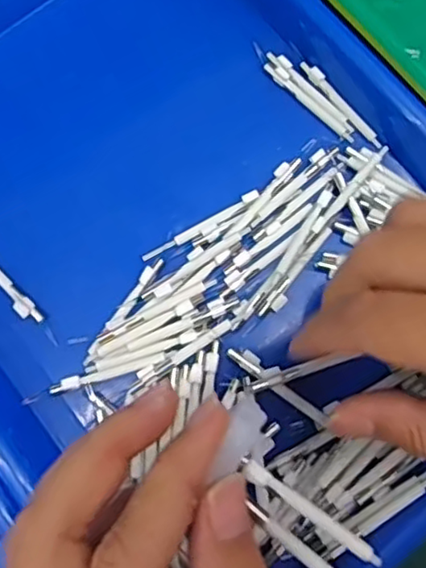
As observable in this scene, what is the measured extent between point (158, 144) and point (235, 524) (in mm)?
196

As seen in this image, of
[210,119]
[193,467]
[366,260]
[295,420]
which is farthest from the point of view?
[210,119]

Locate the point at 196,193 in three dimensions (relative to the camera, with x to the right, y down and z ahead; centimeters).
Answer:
(-0.8, -4.8, 31.6)

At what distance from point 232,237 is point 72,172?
0.311 feet

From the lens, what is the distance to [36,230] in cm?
31.7

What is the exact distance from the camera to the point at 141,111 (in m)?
0.327

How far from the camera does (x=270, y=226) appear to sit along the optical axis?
0.988 feet

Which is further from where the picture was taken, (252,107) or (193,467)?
(252,107)

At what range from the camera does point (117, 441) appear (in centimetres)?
20.3

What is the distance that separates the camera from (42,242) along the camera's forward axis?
316mm

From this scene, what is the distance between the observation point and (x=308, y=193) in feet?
0.992

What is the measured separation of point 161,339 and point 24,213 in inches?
3.84

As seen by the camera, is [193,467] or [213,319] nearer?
[193,467]

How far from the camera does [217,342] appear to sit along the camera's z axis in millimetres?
296

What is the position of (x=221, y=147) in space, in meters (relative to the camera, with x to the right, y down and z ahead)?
(0.004, -0.072, 0.319)

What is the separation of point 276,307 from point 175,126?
0.110m

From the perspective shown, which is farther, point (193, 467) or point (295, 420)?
point (295, 420)

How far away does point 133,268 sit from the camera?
309 mm

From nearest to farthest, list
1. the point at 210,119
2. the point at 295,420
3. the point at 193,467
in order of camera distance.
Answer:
the point at 193,467, the point at 295,420, the point at 210,119

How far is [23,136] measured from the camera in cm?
32.7

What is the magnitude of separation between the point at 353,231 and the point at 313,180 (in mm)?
32

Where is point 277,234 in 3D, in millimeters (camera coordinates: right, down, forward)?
(31, -26, 301)
